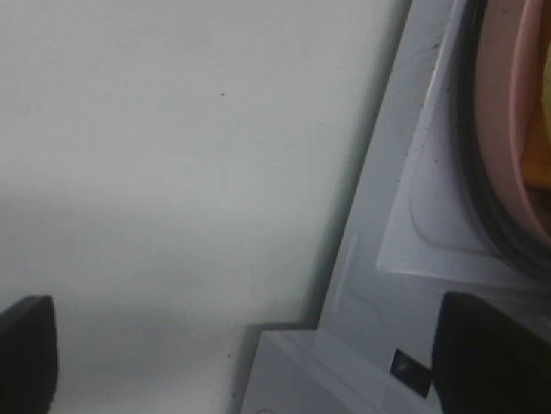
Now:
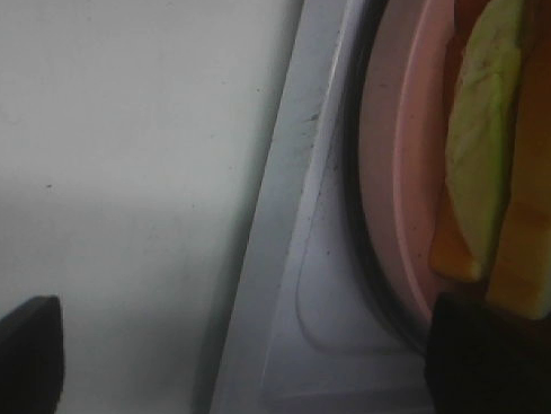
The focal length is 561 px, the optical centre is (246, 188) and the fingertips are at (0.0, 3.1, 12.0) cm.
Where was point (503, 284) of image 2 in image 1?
out of view
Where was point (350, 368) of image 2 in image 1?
[449, 260]
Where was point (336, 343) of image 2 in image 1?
[438, 239]
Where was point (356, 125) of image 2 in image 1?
[473, 51]
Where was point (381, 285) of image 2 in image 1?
[478, 193]
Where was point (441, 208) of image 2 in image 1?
[530, 128]
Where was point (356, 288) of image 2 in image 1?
[456, 195]
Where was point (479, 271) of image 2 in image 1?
out of view
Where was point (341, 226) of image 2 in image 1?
[449, 140]
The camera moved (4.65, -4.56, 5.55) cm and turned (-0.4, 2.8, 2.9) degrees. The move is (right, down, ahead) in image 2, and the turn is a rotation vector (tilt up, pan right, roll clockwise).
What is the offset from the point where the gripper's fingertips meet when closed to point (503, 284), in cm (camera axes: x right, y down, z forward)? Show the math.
In image 1: out of view, so can't triangulate
Estimated depth ≈ 21.8 cm
Right of the camera ≈ 9.8 cm
Down from the camera ≈ 3.7 cm
From the fingertips = (right, down, depth) - fingertips = (9.8, 3.7, 21.8) - (0.0, 3.1, 12.0) = (9.8, 0.6, 9.8) cm
Would closing now pinch that exact spot? no
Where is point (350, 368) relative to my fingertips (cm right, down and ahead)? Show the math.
In image 1: (449, 260)
Lens distortion: small
Corrected for the turn = (449, 260) rotated by (0.4, -2.8, -2.9) degrees = (422, 245)
Parallax in y = 245 - 368 = -123 px
Pixels from centre = 245 - 188 = 57 px
Depth = (focal length × move down - pixels from centre × move ahead) / parallax = (561 × (-4.56) - 57 × 5.55) / (-123) = (-2558.16 - 316.35) / (-123) = -2874.51 / (-123) = 23.4 cm
Right of the camera = (x - centre x) × depth / focal length = (350 - 246) × 23.4 / 561 = 4.3 cm
Down from the camera = (y - centre y) × depth / focal length = (368 - 188) × 23.4 / 561 = 7.5 cm
From the fingertips = (right, down, depth) - fingertips = (4.3, 7.5, 23.4) - (0.0, 3.1, 12.0) = (4.3, 4.4, 11.4) cm
Would closing now pinch that exact spot? no
